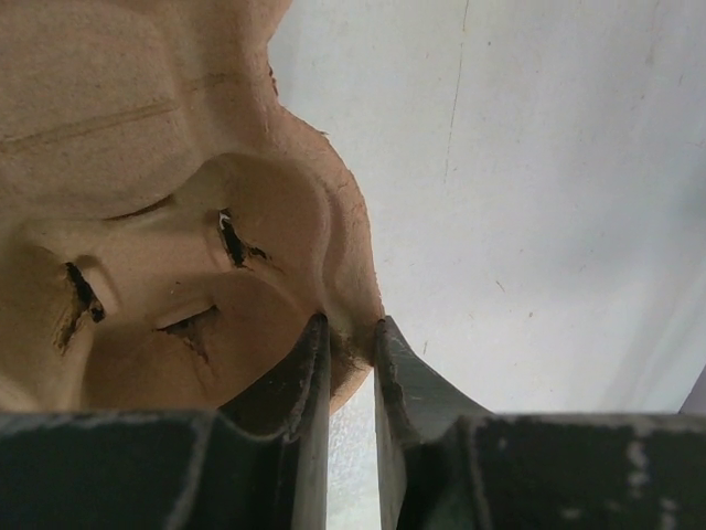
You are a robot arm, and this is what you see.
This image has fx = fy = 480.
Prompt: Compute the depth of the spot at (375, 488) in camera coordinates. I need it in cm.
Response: 34.5cm

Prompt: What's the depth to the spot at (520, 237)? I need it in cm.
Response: 30.7cm

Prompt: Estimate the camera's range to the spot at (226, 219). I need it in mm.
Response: 145mm

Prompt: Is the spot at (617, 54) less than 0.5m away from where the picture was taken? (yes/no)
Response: Yes

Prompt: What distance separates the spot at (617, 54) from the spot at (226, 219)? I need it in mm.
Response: 265mm

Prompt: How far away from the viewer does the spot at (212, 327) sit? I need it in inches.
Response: 6.1in

